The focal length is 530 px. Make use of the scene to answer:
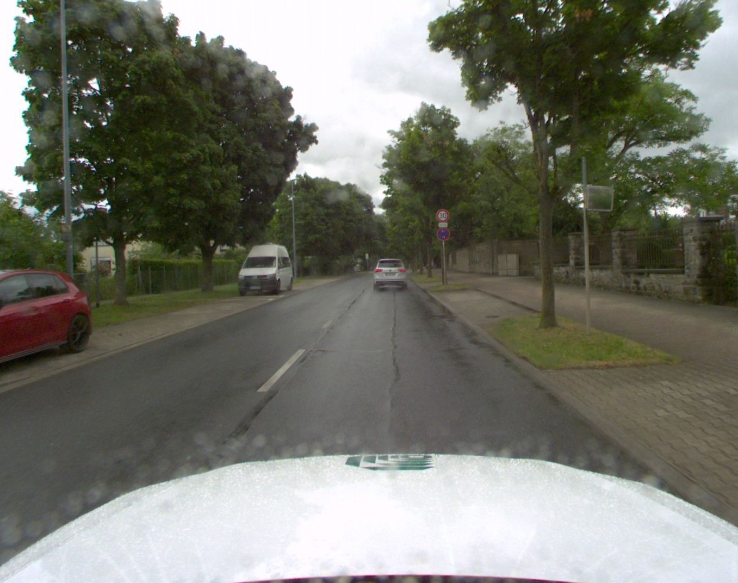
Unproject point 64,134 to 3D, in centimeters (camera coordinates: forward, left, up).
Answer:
(1317, 764, 389)

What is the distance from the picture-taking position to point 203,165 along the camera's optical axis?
1771 cm

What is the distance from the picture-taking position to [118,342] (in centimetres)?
1022

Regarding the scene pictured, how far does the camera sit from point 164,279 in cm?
3240

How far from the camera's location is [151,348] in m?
9.83

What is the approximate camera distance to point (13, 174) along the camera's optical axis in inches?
708

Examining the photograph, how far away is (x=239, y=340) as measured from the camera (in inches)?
407

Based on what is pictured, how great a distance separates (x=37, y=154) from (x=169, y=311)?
6.36m

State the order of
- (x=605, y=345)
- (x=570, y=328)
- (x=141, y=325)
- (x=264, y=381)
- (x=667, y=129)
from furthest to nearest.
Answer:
(x=667, y=129)
(x=141, y=325)
(x=570, y=328)
(x=605, y=345)
(x=264, y=381)

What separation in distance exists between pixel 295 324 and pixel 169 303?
9.40 metres

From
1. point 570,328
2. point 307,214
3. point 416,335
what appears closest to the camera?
point 570,328

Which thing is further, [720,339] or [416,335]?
[416,335]

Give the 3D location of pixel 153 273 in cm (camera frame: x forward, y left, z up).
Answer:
(3102, 1254, 106)

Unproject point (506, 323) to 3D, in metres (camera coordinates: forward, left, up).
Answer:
(11.23, -2.92, -0.65)

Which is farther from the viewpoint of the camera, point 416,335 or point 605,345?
point 416,335

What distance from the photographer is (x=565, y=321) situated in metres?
10.6

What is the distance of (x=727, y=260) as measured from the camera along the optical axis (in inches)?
484

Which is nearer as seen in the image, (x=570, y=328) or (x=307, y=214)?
(x=570, y=328)

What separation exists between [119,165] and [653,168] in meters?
22.0

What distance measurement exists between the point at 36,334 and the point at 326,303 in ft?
38.0

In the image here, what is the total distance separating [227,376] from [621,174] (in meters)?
20.2

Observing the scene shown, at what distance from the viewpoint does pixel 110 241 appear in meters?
18.2

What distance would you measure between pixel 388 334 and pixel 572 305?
5.44 meters
